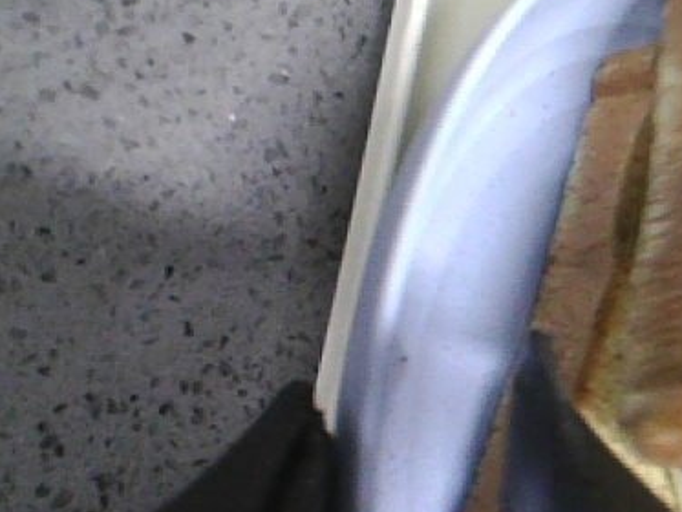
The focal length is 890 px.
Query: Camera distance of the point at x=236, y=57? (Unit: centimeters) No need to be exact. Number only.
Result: 16
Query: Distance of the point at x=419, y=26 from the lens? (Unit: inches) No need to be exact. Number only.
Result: 7
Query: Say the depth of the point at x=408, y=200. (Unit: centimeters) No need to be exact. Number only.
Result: 13
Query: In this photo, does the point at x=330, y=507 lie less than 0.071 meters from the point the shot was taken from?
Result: No
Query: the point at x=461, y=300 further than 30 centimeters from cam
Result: No
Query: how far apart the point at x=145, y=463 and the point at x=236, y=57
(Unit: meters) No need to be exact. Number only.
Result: 0.07
